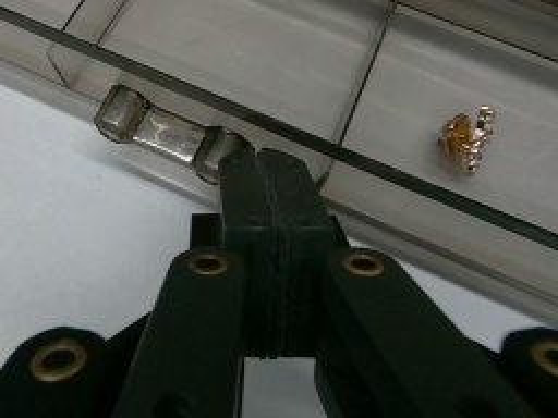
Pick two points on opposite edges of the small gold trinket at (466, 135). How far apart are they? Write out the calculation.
Actual size ~ 1.1 cm
Edge pixels: (443, 127), (484, 142)
Apparent size = sqrt((484 - 443)**2 + (142 - 127)**2) = 44 px
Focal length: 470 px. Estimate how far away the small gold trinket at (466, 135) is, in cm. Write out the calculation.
Distance = focal length * actual size / apparent size = 470 * 1.1 / 44 = 11.8 cm
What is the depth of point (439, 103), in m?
0.131
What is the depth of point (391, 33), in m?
0.139
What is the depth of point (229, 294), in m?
0.064
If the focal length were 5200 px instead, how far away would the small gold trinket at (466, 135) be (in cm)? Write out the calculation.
Distance = focal length * actual size / apparent size = 5200 * 1.1 / 44 = 130.0 cm
